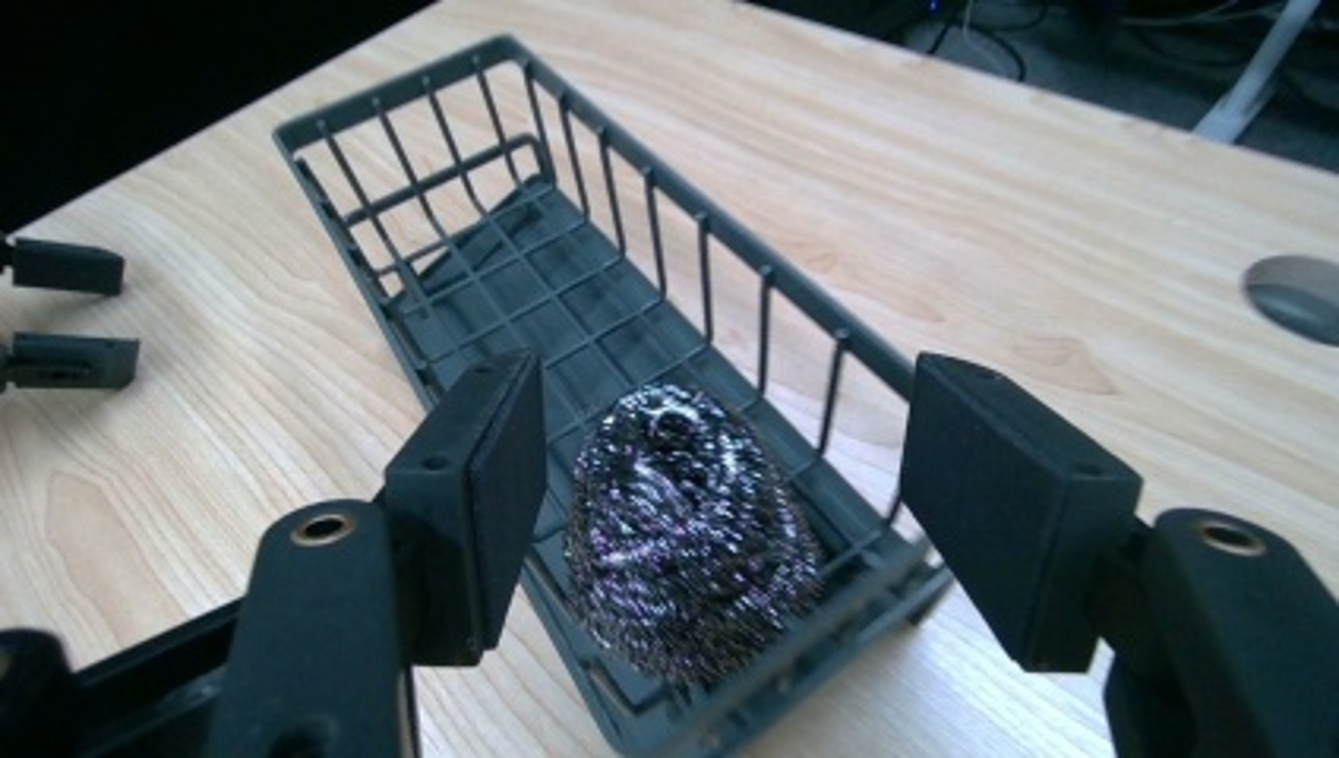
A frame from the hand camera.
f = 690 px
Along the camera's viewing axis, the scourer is 0.133 m out.
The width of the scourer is 0.050 m.
